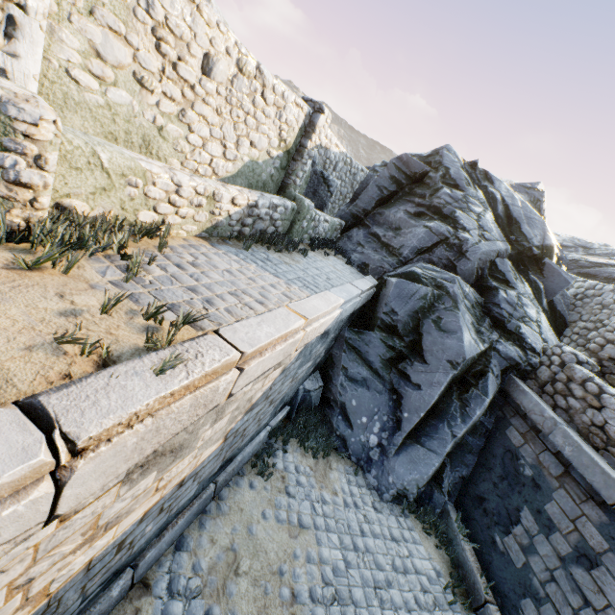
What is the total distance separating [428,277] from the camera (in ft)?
25.7

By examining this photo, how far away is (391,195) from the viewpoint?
10.9 metres

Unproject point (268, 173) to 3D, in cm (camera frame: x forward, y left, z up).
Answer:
(724, 92, 316)

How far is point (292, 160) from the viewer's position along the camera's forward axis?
302 inches

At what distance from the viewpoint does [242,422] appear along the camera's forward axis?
4270mm

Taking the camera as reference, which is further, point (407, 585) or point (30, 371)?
point (407, 585)

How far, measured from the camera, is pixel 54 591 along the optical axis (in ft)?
7.36

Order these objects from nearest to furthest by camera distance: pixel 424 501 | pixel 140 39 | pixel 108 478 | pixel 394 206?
pixel 108 478 → pixel 140 39 → pixel 424 501 → pixel 394 206

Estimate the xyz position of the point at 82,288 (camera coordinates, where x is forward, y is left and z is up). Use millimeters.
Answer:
(2648, 1941, 161)

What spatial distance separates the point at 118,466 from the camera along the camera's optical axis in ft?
6.00

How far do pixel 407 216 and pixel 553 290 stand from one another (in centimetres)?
459

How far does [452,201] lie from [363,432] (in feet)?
22.5

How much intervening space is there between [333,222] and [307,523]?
8.31 metres

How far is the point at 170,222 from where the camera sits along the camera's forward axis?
449 centimetres

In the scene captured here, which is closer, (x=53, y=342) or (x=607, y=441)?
(x=53, y=342)

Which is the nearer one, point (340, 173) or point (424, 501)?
point (424, 501)

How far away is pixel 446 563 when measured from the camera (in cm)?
600

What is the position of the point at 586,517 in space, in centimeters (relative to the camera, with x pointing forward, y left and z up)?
(501, -455, -342)

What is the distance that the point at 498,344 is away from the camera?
740 centimetres

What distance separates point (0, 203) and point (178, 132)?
2.88 meters

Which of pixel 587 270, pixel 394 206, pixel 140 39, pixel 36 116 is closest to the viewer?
pixel 36 116

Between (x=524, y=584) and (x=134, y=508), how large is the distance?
253 inches

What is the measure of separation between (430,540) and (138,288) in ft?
23.8
